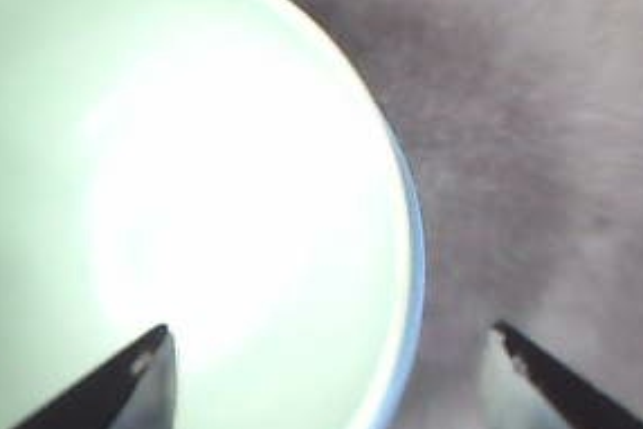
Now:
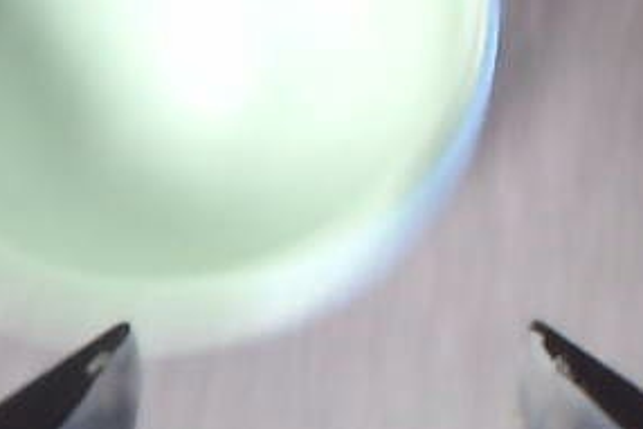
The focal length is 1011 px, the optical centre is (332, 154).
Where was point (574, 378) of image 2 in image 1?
on the gripper
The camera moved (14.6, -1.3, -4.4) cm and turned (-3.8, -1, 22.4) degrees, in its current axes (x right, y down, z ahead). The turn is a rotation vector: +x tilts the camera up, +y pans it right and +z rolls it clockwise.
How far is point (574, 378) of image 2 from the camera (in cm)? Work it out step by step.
Match in image 1: it moves with the camera, so can't triangulate
Depth ~ 11.3 cm
